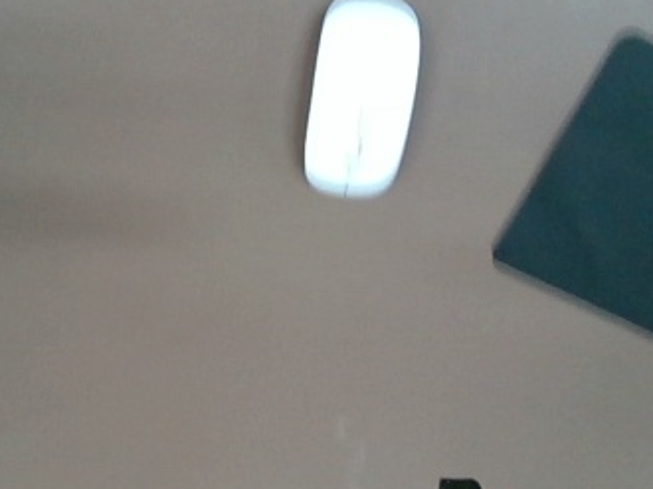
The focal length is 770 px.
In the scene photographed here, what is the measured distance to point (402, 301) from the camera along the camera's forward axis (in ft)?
1.657

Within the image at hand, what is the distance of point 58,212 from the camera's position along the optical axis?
45.5 centimetres

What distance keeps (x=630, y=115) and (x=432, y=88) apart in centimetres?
12.4

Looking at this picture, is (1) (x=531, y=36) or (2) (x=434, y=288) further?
(2) (x=434, y=288)

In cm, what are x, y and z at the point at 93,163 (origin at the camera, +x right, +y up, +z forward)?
(-13.9, 4.9, 44.7)

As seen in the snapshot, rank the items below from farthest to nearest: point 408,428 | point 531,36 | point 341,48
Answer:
point 408,428 > point 531,36 > point 341,48

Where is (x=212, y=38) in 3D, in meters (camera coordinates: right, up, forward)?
(-0.065, 0.118, 0.431)

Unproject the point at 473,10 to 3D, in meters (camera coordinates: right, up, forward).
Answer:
(0.085, 0.135, 0.444)

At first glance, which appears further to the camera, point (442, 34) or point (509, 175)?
point (509, 175)

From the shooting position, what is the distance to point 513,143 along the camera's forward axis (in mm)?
476

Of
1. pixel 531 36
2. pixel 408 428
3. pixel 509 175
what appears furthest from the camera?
pixel 408 428

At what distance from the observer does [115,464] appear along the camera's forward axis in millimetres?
523

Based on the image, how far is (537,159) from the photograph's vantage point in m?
0.481

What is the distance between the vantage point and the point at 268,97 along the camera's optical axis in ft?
1.467

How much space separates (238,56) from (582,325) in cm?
28.8

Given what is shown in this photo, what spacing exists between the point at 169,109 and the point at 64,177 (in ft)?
0.249

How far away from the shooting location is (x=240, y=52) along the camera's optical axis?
43.6 cm

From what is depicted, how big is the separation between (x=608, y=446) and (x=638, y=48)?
278 mm

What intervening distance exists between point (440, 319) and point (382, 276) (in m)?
0.051

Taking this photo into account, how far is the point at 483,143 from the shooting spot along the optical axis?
474 millimetres

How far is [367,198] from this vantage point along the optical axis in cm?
47.7

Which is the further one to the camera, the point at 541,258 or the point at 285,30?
the point at 541,258

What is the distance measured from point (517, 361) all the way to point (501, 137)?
15.6 centimetres
